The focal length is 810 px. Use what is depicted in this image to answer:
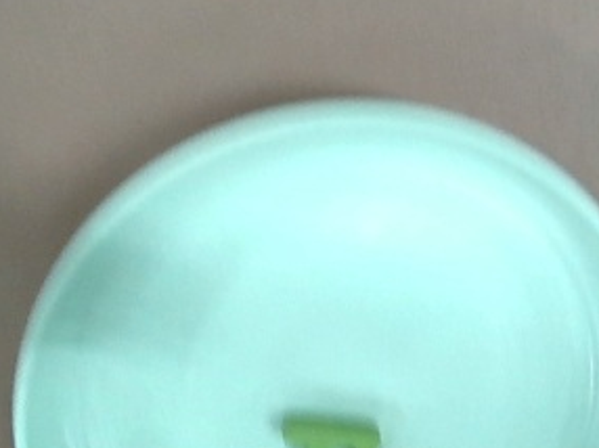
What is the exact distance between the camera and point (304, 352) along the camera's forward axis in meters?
0.262

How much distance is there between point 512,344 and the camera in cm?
26.3

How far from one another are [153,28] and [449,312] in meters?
0.126

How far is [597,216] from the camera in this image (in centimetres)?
22.8

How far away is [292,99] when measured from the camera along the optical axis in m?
0.248

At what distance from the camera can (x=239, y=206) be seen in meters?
0.238

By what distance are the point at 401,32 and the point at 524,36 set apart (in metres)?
0.039

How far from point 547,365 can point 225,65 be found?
0.468ft

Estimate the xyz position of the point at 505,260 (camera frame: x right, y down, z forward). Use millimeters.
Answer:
(66, 12, 253)

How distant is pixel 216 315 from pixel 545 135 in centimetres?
11.8

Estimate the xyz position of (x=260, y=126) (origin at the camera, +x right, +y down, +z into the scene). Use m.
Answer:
(-0.010, -0.027, 0.226)

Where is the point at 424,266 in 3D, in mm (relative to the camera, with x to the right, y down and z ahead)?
(40, 14, 255)

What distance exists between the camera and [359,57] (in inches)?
9.69

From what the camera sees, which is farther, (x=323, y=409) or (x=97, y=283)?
(x=323, y=409)

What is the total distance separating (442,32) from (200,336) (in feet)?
0.394

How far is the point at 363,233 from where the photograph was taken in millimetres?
250

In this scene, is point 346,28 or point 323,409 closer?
point 346,28

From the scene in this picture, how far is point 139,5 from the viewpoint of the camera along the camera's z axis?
0.789 feet

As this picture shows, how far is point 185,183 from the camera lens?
0.231 m

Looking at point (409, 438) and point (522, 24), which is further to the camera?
point (409, 438)

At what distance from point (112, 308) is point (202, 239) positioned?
33 mm
